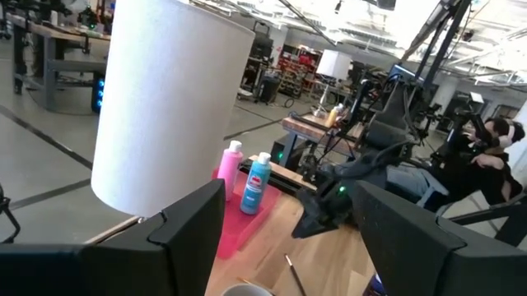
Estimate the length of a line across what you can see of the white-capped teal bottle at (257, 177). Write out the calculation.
Actual size ~ 16.6 cm
Opposite edges: (246, 213), (266, 153)
Size in pixels = sqrt((266 - 246)**2 + (213 - 153)**2) = 63 px
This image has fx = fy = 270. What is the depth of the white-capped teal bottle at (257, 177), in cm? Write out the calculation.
Depth = focal length * actual size / size in pixels = 270 * 16.6 / 63 = 71.1 cm
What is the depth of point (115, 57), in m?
0.282
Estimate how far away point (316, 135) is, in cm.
192.6
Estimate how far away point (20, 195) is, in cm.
172.5
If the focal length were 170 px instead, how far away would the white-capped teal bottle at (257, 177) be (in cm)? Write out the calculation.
Depth = focal length * actual size / size in pixels = 170 * 16.6 / 63 = 44.8 cm
